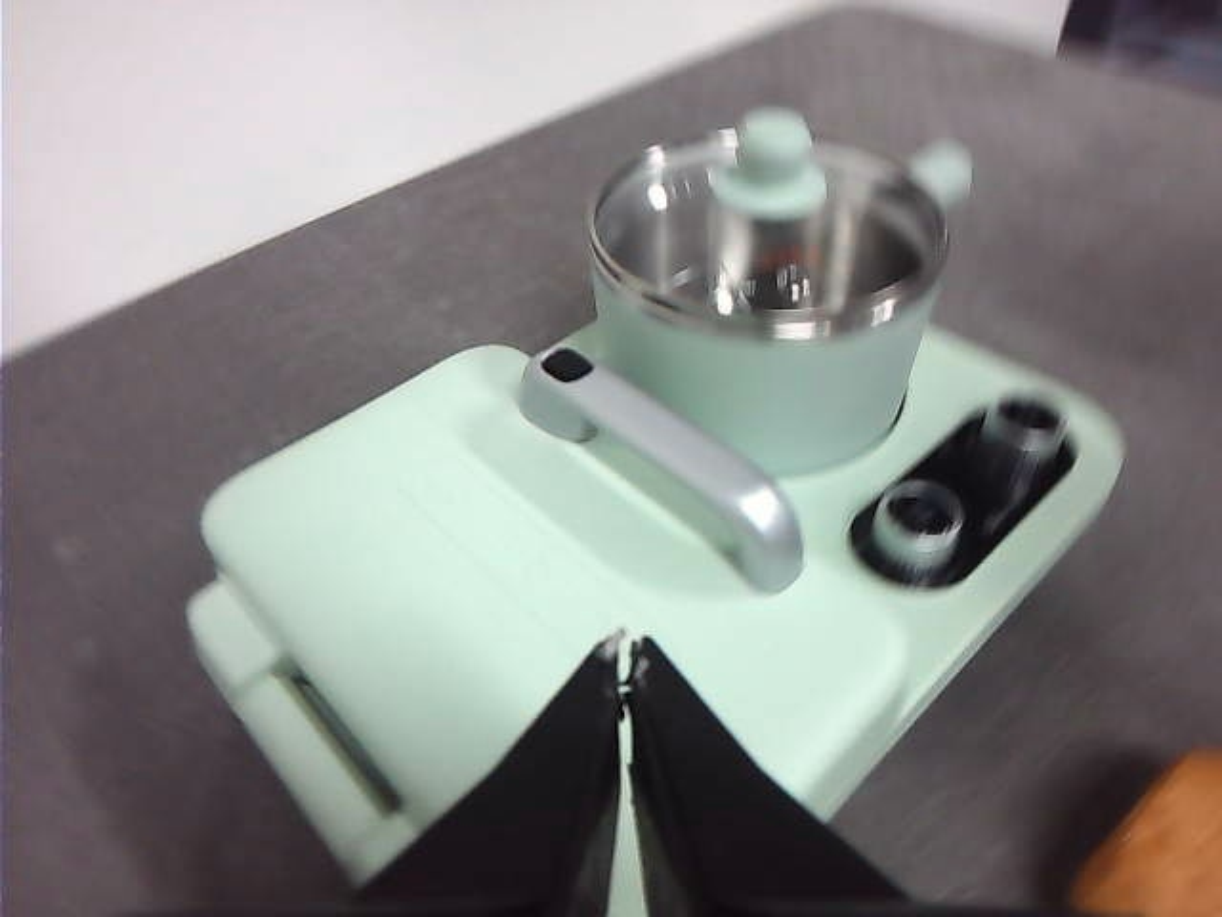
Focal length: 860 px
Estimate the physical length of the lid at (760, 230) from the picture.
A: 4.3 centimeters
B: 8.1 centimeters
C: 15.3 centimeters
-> C
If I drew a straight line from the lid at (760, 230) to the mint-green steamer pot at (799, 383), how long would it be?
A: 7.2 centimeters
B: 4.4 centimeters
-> A
